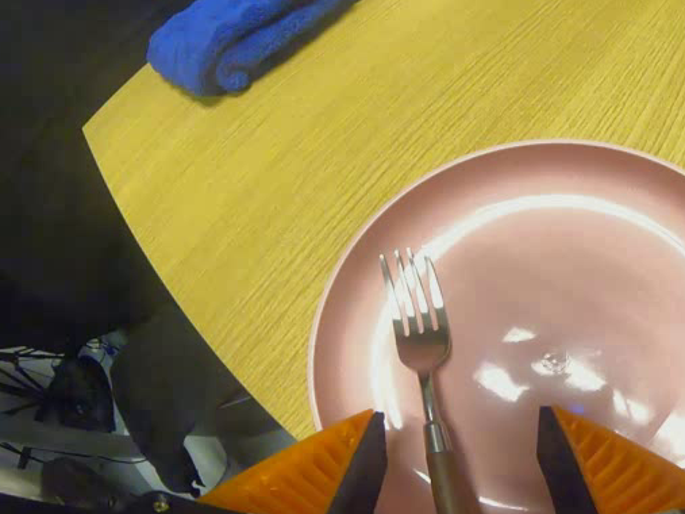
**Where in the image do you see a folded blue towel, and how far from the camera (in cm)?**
(258, 23), 28.9 cm

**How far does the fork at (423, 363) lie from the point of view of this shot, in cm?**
16.6 cm

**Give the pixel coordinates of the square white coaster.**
I can't tell, because I don't see any square white coaster.

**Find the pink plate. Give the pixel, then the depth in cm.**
(657, 280), 14.1 cm

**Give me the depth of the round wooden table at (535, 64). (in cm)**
22.8 cm

